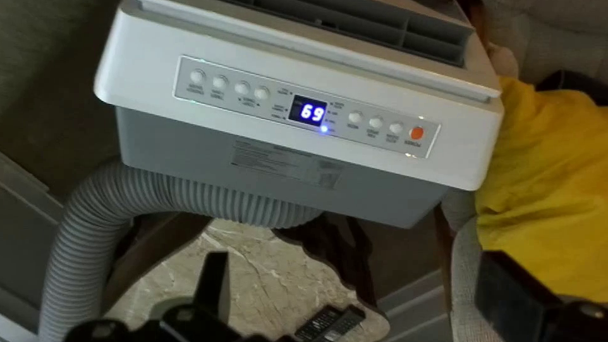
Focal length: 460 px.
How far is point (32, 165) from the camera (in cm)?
162.0
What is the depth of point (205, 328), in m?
0.110
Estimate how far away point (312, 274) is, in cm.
109.0
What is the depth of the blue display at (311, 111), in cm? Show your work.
Actual size ≈ 3.9 cm
Edge pixels: (291, 106), (324, 115)
Apparent size = √((324 - 291)² + (115 - 106)²) = 34 px
Distance = focal length · actual size / apparent size = 460 · 3.9 / 34 = 52.8 cm
